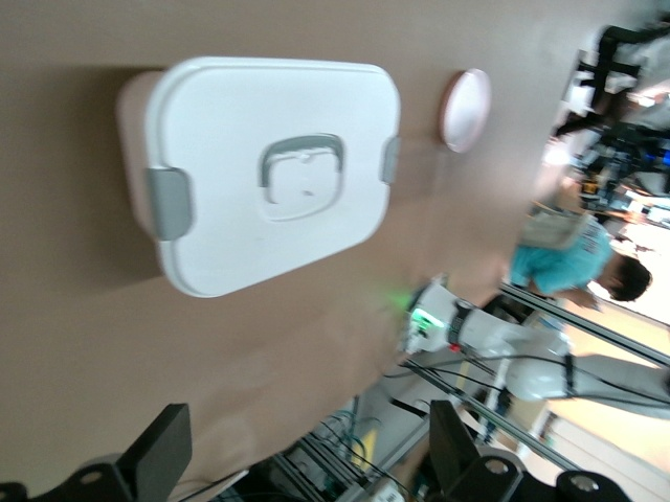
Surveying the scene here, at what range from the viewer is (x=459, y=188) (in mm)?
1058

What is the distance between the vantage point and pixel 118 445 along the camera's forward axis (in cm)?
59.5

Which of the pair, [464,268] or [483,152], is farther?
[464,268]

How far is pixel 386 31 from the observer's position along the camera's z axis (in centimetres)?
66.8

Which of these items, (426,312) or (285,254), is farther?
(426,312)

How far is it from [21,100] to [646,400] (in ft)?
3.775

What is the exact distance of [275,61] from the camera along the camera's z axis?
0.381 metres

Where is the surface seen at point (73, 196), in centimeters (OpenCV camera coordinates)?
(-28.7, -6.4, 43.5)

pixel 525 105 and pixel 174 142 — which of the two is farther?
pixel 525 105

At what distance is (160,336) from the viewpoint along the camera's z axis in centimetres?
57.7

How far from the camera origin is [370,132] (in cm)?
50.4

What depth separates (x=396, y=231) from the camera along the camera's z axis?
0.916 meters

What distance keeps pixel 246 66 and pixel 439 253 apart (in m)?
0.850

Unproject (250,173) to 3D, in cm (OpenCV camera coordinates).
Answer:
(-8.7, -8.2, 40.2)

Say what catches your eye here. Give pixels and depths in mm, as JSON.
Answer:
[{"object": "box", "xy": [262, 166], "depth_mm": 410}]

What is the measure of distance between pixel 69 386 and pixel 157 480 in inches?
19.30

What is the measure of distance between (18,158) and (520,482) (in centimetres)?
48.3

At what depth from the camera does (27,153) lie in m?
0.393
